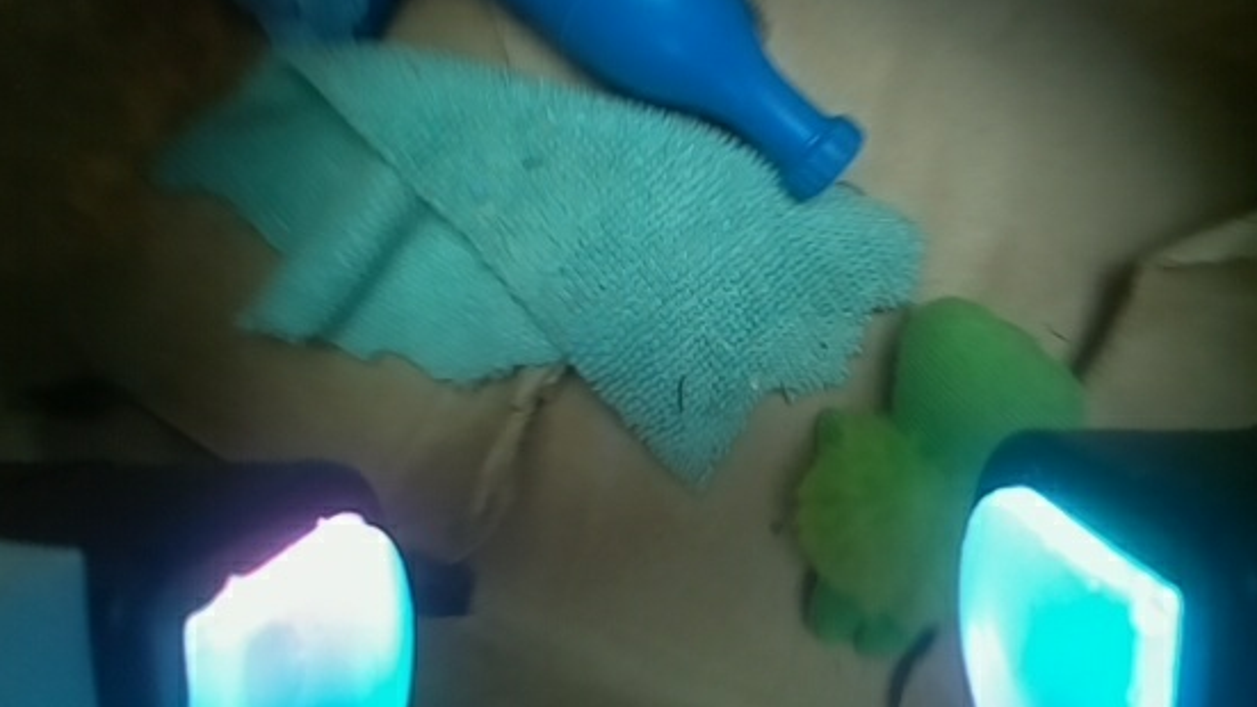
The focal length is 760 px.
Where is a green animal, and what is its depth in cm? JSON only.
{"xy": [884, 496], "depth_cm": 13.8}
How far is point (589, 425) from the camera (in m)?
0.164
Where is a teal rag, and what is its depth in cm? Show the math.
Position in the image: (473, 222)
Endpoints: (197, 128), (849, 356)
Apparent size = √((849 - 197)² + (356 - 128)²) = 691 px
True size ≈ 14.9 cm
Depth = focal length × true size / apparent size = 760 × 14.9 / 691 = 16.4 cm
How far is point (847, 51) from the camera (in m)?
0.163
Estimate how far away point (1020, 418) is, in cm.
13.2
